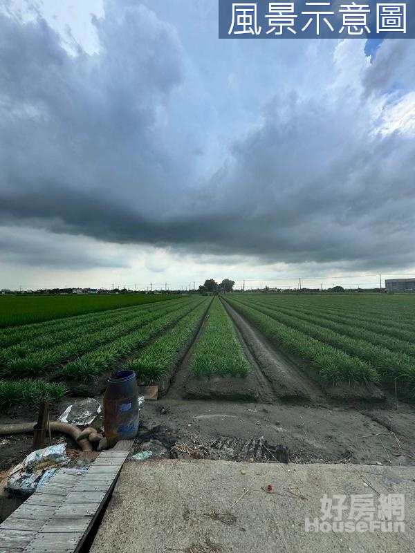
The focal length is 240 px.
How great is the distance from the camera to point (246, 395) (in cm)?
587

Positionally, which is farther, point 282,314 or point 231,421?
point 282,314

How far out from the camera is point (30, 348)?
26.9 ft

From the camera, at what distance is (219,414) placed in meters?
5.04

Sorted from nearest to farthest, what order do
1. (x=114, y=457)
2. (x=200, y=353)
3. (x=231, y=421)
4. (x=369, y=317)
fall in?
(x=114, y=457)
(x=231, y=421)
(x=200, y=353)
(x=369, y=317)

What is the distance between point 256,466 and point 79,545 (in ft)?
6.67

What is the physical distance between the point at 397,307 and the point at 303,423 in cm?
3267

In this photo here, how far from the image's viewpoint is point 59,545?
79.7 inches

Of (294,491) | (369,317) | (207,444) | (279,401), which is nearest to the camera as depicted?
(294,491)

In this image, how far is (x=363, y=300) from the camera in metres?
50.0

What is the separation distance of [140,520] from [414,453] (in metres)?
4.13

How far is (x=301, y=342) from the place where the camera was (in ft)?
31.0

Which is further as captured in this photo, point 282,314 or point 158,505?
point 282,314

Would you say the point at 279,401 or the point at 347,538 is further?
the point at 279,401

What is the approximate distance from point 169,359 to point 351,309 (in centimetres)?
2771

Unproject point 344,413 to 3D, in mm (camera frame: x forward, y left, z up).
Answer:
(5168, -3000, -3015)

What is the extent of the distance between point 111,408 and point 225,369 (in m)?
3.72

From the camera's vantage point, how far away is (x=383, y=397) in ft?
18.5

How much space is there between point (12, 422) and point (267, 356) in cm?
762

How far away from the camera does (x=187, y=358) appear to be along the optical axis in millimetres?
9094

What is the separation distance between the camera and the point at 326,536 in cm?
215

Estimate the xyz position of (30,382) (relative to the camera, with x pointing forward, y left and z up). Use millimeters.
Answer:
(5676, 4279, -2561)

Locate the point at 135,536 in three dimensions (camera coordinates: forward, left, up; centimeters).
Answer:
(214, 66, -237)
